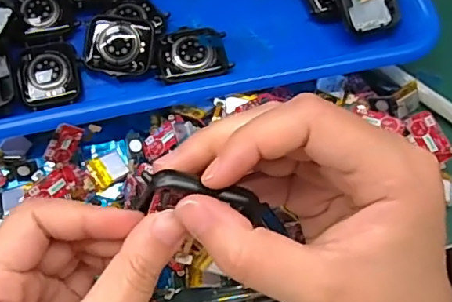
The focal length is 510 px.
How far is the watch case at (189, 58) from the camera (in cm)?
31.5
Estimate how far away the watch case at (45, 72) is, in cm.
31.0
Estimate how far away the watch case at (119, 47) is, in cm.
31.1
